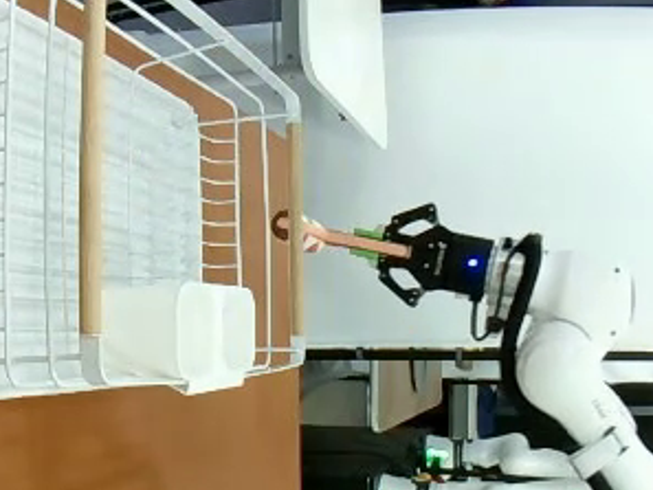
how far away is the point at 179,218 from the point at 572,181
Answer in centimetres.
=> Roughly 143.6 cm
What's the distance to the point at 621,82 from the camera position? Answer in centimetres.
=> Roughly 202.7 cm
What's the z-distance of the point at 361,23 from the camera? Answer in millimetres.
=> Roughly 1685 mm
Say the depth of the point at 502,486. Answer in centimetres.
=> Roughly 184.2 cm
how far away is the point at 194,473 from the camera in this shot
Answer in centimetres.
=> Roughly 86.9 cm
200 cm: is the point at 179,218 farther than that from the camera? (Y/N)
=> N
